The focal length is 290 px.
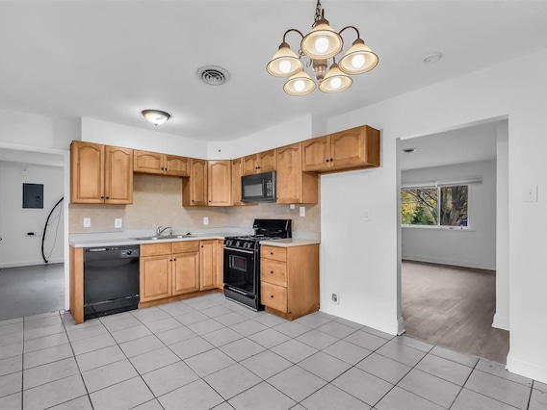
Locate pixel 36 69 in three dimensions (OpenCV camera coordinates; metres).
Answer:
(-1.97, -1.12, 2.46)

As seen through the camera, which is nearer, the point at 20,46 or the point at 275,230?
the point at 20,46

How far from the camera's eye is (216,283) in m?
4.45

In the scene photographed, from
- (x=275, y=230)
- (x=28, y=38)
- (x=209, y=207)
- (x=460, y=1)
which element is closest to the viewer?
(x=460, y=1)

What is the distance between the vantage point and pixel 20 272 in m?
5.75

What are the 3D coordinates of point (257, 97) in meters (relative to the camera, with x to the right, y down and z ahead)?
(-0.17, -1.12, 3.08)

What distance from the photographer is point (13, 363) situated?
7.88 ft

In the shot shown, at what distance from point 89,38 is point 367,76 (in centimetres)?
215

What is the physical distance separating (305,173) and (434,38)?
187cm

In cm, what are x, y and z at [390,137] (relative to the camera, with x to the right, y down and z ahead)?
(122, -71, 306)

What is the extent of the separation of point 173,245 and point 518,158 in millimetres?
3800

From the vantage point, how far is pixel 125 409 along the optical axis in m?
1.83

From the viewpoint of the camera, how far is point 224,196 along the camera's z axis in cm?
469

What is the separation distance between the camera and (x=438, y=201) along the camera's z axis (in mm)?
7332

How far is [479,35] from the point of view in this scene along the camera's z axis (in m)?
1.99

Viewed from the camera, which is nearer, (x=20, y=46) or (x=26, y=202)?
(x=20, y=46)

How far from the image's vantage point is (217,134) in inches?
176

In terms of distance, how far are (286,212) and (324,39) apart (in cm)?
288

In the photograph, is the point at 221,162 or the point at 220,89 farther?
the point at 221,162

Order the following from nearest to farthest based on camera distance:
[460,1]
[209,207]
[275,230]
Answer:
[460,1] → [275,230] → [209,207]

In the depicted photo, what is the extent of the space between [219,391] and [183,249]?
2.35 metres

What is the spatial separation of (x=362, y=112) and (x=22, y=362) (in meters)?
3.94

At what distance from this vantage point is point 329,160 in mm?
3262
